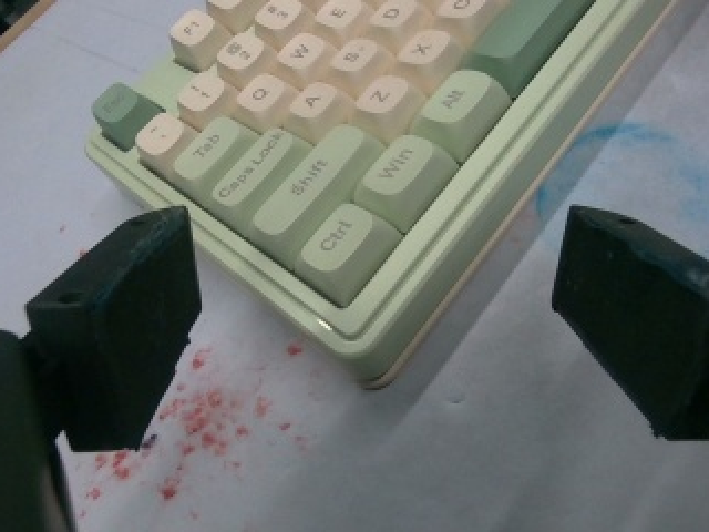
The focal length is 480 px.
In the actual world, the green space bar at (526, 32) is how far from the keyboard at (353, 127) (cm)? approximately 5.1 cm
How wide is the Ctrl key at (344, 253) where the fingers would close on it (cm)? approximately 1.7 cm
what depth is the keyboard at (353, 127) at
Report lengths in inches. approximately 5.0 in
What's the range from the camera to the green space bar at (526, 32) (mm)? approximately 123 mm
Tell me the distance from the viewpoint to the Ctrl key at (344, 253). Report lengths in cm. approximately 11.0 cm
